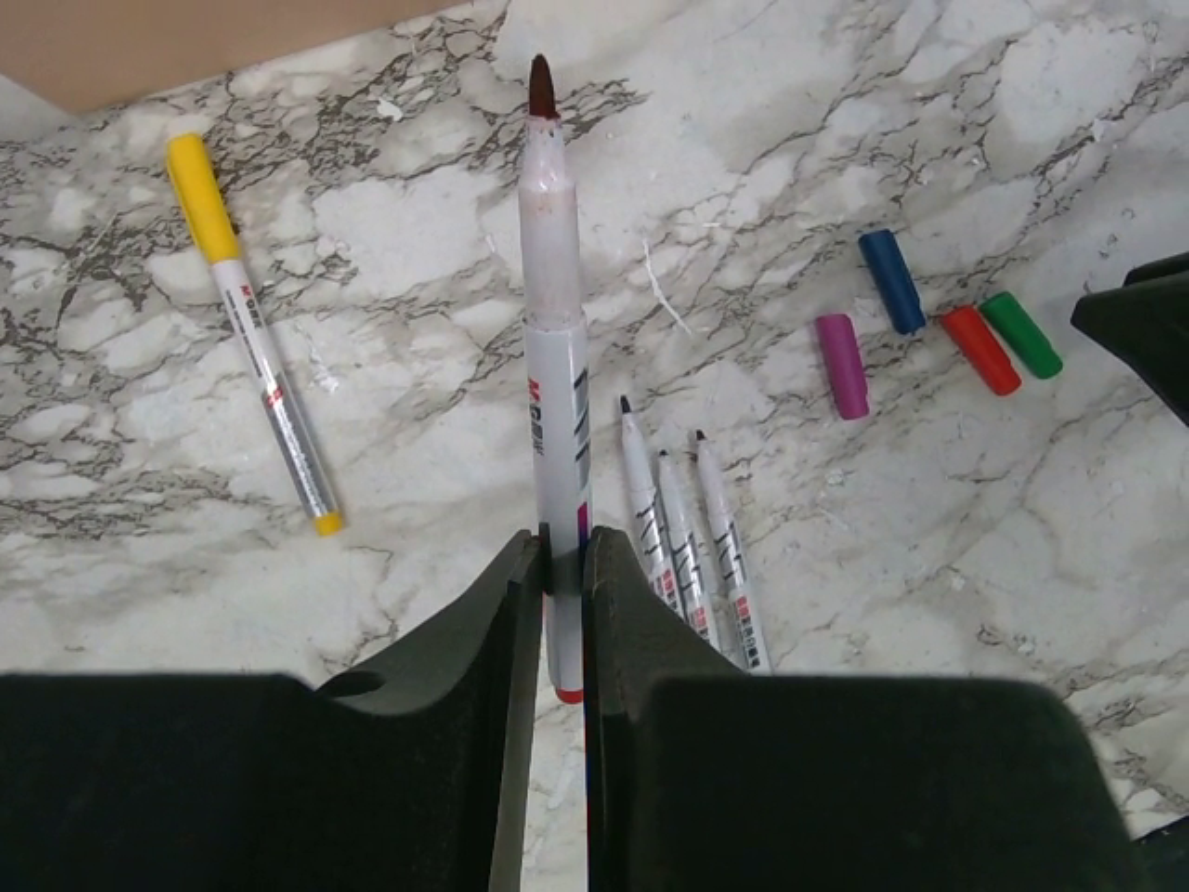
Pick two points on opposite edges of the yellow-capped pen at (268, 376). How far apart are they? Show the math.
Real size ≈ 14.1 cm
Opposite edges: (177, 136), (328, 534)
Size in pixels = √((328 - 177)² + (534 - 136)²) = 426 px
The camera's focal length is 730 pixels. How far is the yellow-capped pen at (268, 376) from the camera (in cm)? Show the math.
Depth = focal length × real size / size in pixels = 730 × 14.1 / 426 = 24.2 cm
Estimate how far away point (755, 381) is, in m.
0.283
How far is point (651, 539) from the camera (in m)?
0.275
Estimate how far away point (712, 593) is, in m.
0.290
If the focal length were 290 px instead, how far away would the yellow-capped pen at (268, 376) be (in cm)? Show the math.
Depth = focal length × real size / size in pixels = 290 × 14.1 / 426 = 9.6 cm
